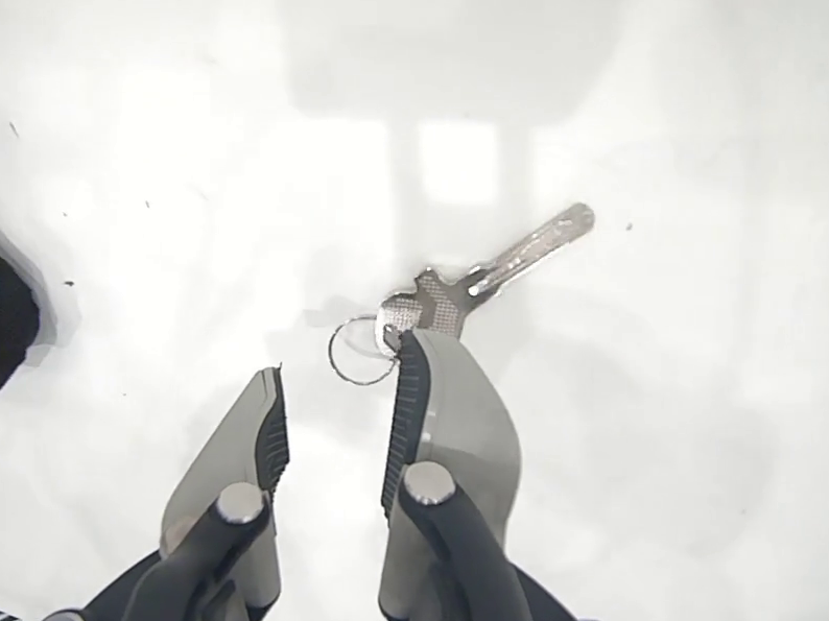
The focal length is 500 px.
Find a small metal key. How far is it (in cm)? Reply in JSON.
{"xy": [441, 306], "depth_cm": 13.9}
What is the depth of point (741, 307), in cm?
12.0
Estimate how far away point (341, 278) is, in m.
0.14
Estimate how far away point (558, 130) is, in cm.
11.3
